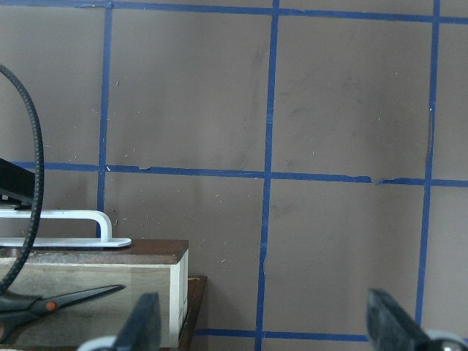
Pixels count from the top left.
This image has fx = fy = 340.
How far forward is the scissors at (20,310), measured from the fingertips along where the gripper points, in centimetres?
14.1 centimetres
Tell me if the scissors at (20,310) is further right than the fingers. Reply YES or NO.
NO
